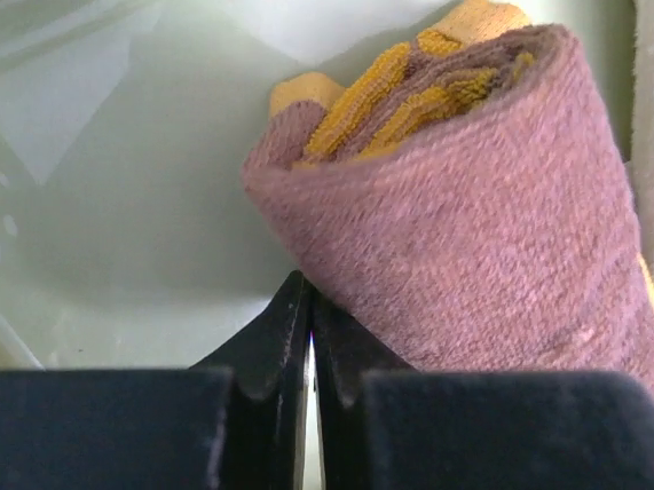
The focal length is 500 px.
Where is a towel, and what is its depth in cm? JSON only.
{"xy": [435, 180], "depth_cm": 8.8}
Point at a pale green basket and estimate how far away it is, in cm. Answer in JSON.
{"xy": [61, 65], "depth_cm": 11.2}
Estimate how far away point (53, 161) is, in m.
0.120
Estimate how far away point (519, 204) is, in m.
0.093
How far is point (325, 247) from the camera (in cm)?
9.6
